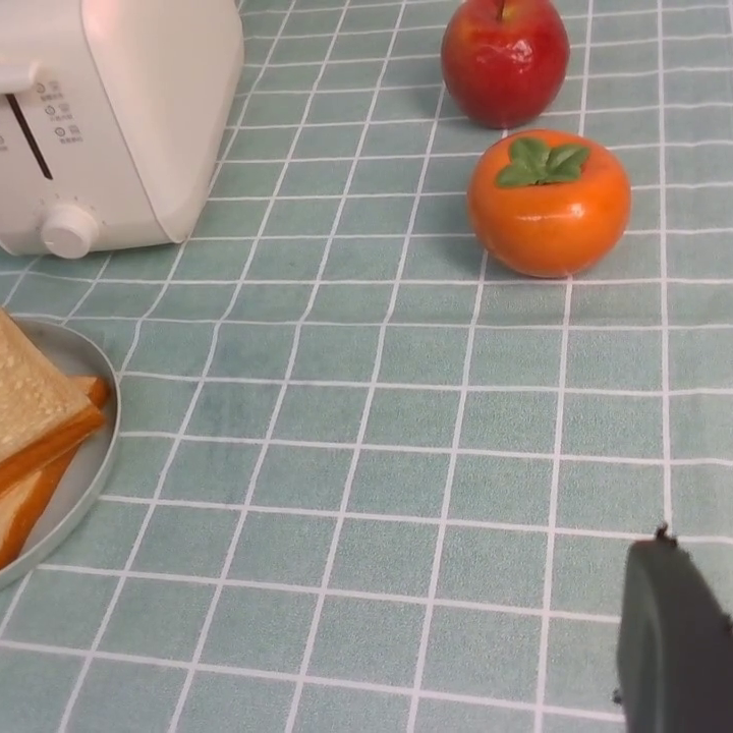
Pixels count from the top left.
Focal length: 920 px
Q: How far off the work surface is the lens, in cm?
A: ~35.2 cm
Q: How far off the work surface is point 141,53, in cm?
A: ~12.5 cm
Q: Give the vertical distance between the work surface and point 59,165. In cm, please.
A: ~8.4 cm
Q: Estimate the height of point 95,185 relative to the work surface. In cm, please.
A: ~6.8 cm
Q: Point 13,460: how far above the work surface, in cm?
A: ~3.6 cm
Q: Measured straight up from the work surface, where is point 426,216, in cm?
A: ~0.0 cm
